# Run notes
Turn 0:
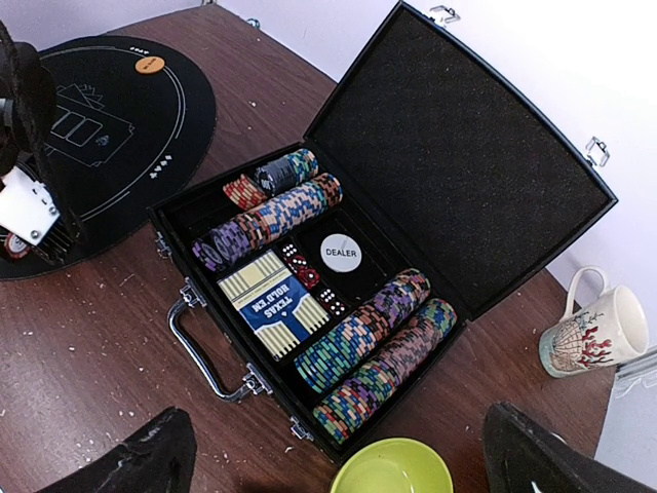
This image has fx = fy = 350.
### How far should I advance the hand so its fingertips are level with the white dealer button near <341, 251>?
About 28.4 centimeters.

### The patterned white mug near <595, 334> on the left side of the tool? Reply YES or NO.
NO.

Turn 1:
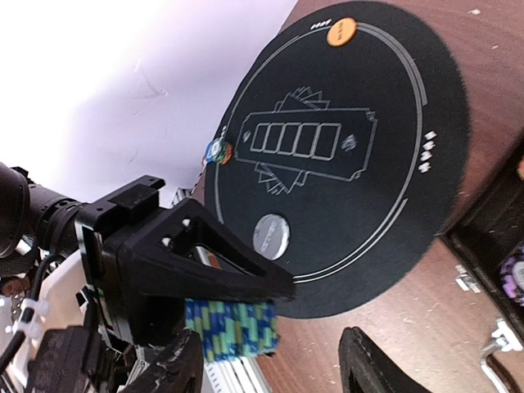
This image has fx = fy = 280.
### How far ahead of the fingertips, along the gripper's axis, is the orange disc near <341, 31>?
About 34.6 centimeters.

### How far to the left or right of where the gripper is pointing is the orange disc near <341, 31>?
10.8 centimeters right.

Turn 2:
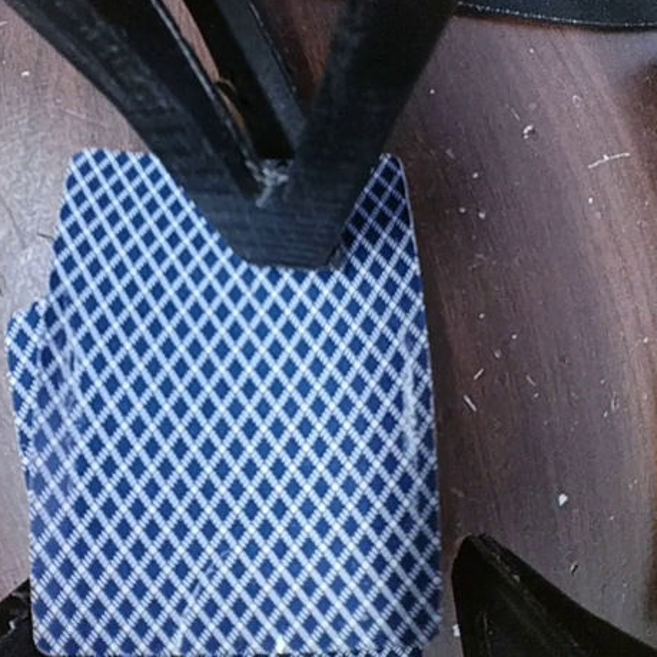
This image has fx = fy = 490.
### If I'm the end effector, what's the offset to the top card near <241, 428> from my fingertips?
0.7 centimeters left, then 4.1 centimeters up, then 0.4 centimeters back.

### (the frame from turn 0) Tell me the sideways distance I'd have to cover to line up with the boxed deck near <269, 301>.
5.9 centimeters left.

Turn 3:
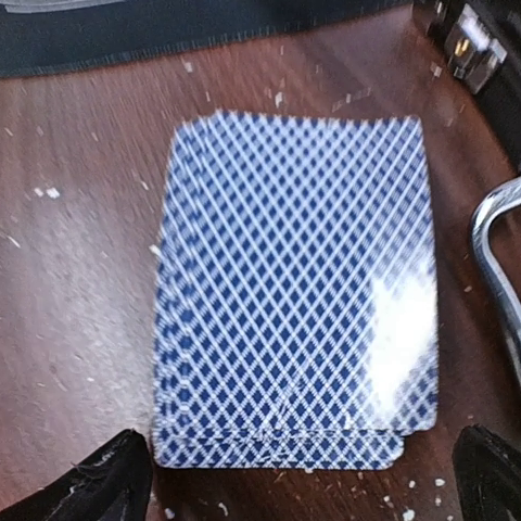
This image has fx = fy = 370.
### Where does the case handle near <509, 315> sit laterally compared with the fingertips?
6.7 centimeters right.

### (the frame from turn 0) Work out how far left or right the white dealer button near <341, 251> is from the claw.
0.7 centimeters right.

